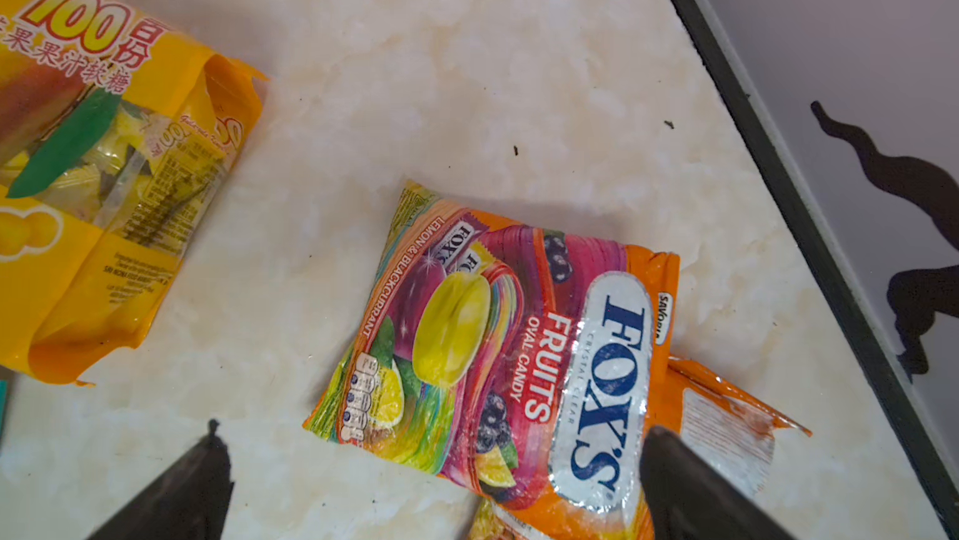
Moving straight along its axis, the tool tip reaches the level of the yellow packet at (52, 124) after 0.12m.
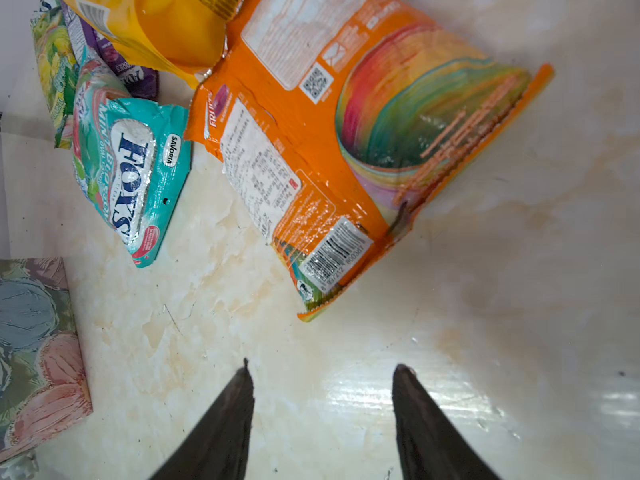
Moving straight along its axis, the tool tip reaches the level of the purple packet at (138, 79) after 0.22m.
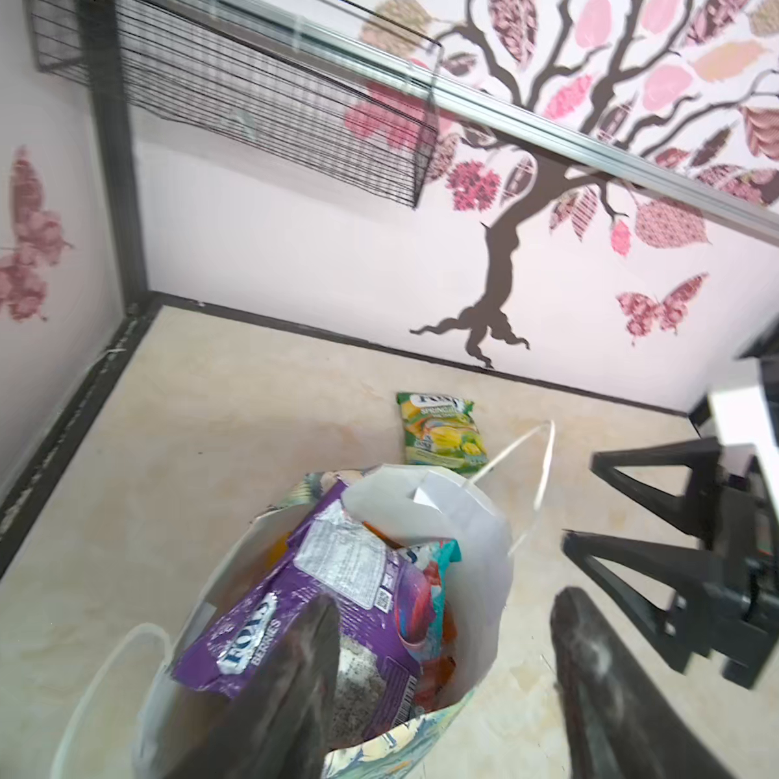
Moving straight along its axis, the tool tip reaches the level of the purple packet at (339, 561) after 0.15m.
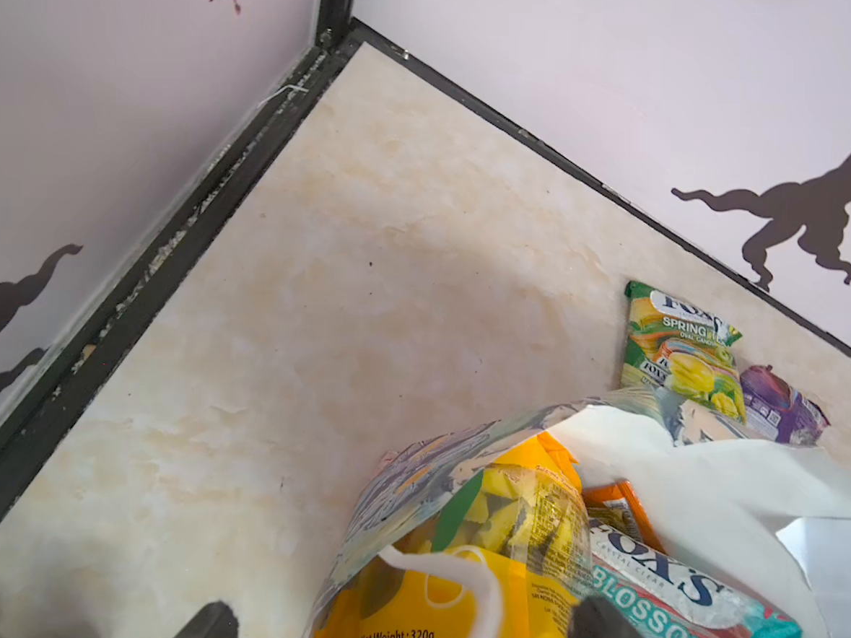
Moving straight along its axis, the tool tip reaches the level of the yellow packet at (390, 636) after 0.08m.
